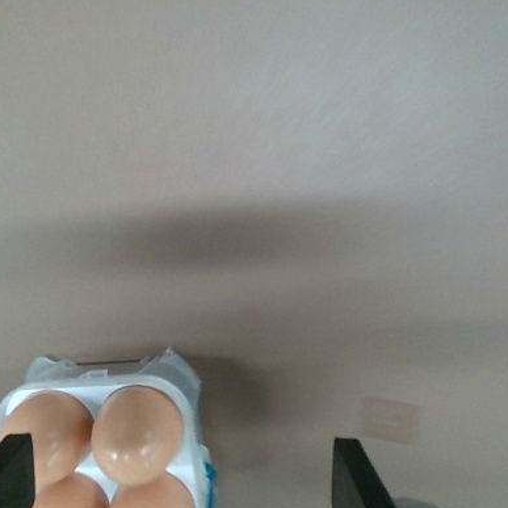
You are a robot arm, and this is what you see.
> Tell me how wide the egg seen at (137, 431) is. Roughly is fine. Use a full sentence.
Side to side, the width of the egg seen at (137, 431) is about 0.04 m.
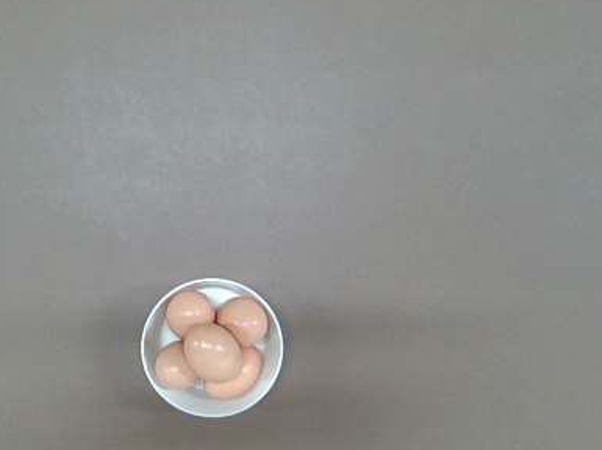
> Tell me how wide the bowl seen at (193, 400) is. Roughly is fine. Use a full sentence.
Side to side, the width of the bowl seen at (193, 400) is about 0.12 m.
